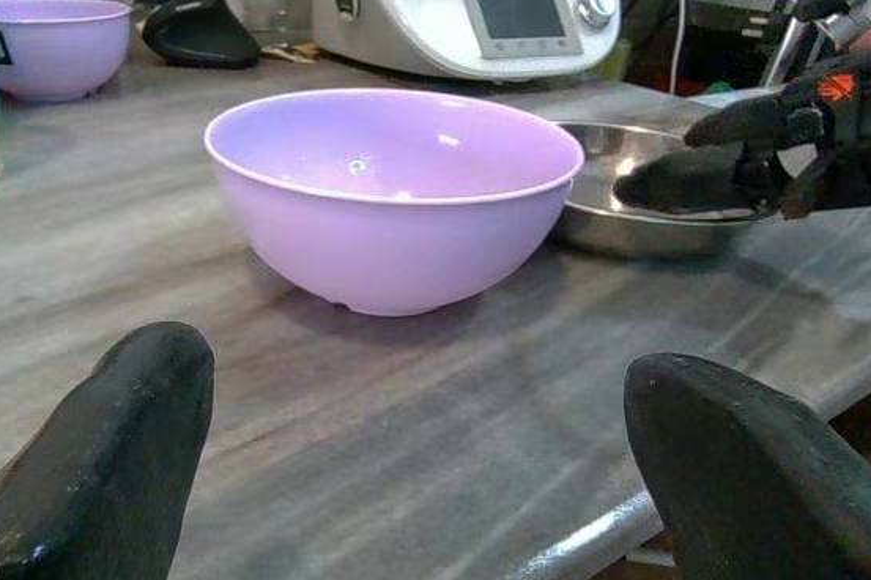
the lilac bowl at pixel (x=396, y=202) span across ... 117 mm
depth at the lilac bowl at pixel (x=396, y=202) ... 185 mm
